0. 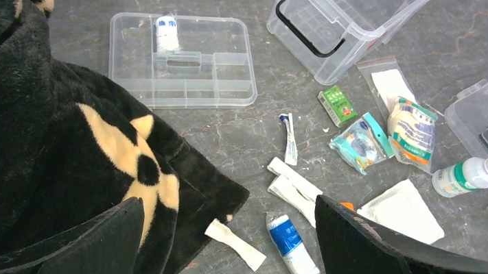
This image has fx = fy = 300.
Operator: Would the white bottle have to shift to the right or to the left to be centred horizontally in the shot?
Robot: Left.
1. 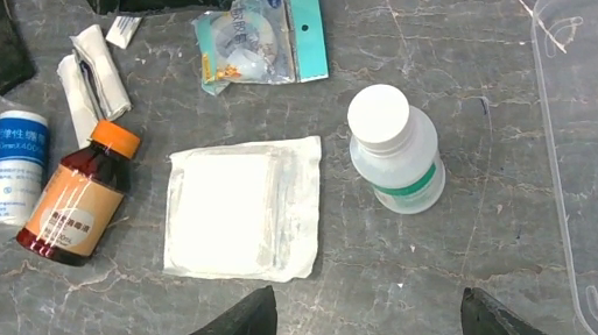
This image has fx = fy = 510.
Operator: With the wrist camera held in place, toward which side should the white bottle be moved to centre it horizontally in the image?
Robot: Left.
